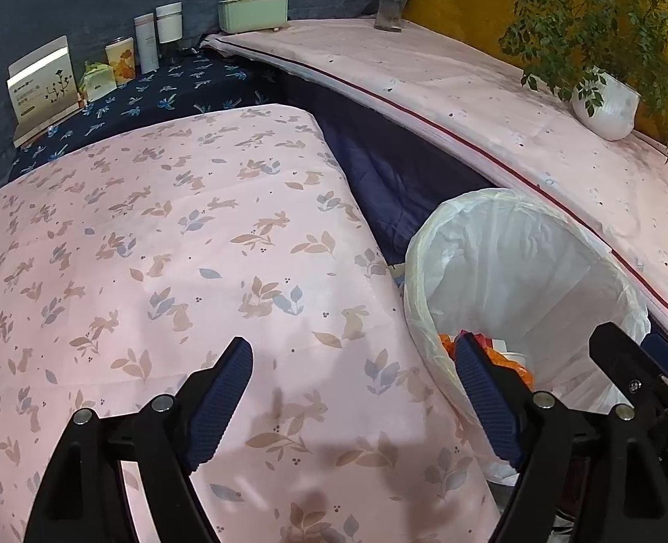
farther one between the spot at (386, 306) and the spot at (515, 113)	the spot at (515, 113)
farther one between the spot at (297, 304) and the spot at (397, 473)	the spot at (297, 304)
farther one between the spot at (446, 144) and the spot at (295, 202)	the spot at (446, 144)
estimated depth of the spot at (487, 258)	13.3 inches
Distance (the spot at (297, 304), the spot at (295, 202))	4.1 inches
